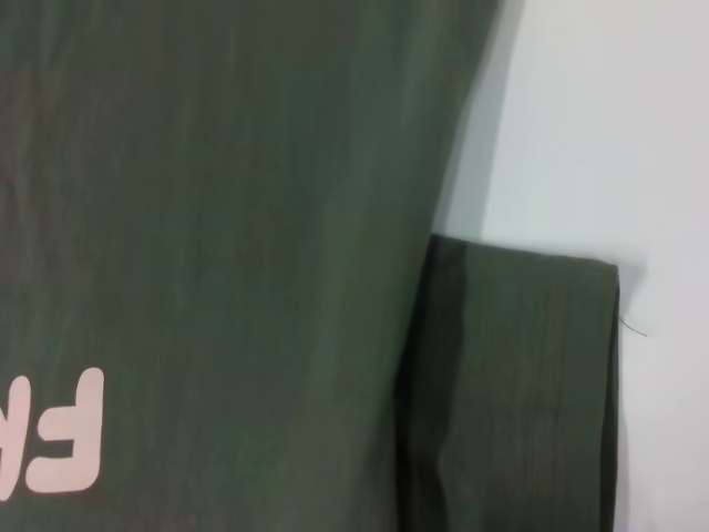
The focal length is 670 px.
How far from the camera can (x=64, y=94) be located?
32.0cm

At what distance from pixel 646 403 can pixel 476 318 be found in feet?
0.183

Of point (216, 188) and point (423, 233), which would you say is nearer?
point (423, 233)

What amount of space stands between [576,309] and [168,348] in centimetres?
15.1

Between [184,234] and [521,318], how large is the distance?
13.9cm

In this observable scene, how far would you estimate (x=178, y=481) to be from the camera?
0.241m

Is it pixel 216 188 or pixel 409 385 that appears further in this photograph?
pixel 216 188

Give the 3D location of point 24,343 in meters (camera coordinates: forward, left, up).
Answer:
(0.287, 0.142, -0.032)

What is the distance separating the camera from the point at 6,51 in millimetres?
344

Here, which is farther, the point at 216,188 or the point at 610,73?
the point at 216,188

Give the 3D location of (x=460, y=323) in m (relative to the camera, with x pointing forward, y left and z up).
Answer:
(0.223, -0.033, -0.018)

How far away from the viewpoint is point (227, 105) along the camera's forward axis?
28.4 centimetres

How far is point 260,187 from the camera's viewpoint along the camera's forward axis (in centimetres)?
26.5

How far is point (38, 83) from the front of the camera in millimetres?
329

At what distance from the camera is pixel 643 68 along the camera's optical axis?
0.227 m

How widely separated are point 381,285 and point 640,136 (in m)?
0.098

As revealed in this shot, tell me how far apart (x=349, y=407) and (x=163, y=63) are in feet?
0.598

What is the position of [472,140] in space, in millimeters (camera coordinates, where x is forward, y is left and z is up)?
(241, -40, 46)

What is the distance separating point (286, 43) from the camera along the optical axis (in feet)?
0.929

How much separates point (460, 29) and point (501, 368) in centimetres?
12.9

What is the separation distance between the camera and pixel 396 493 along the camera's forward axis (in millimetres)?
216
